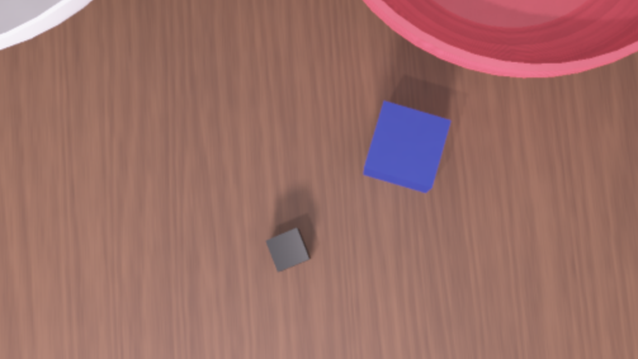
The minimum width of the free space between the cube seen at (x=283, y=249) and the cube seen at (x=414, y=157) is 4.5 cm.
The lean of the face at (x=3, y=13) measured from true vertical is 41°.
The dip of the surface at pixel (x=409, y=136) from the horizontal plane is 0°.
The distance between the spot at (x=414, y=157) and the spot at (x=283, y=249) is 8.3 cm.
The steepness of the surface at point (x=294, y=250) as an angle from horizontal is 0°.
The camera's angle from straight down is 6°.
